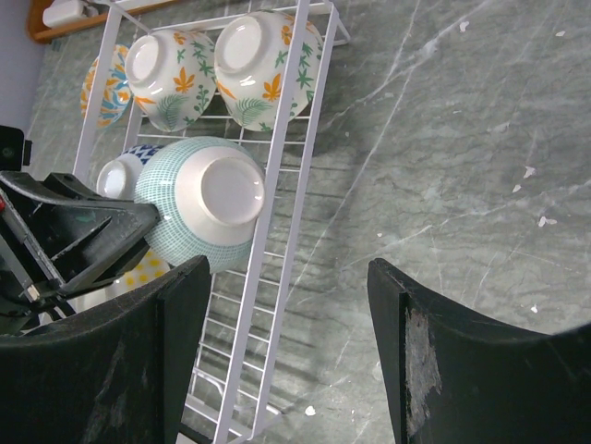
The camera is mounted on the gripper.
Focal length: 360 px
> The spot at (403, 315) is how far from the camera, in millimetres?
96 mm.
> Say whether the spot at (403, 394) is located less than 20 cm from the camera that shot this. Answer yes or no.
Yes.
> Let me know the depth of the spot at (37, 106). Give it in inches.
26.9 in.
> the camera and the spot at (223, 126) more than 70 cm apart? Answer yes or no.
No.
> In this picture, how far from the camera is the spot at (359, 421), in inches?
12.7 in.
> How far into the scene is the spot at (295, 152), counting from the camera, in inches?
15.5 in.
